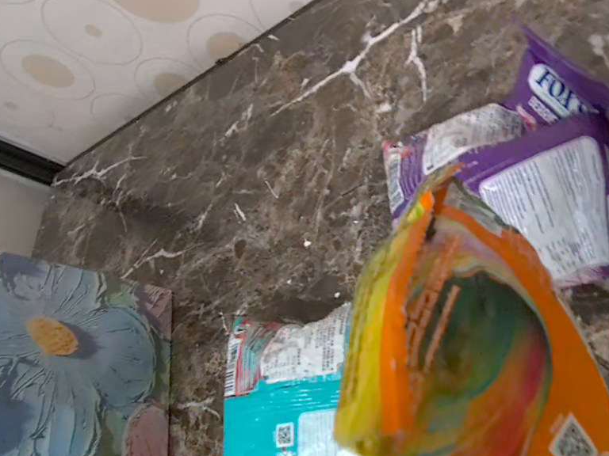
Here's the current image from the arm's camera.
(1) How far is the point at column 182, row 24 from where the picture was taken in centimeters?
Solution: ~64.0 cm.
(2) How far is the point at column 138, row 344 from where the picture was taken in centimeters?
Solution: ~47.7 cm.
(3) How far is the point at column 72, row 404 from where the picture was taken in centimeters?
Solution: ~40.2 cm.
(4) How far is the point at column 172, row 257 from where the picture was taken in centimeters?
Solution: ~56.7 cm.
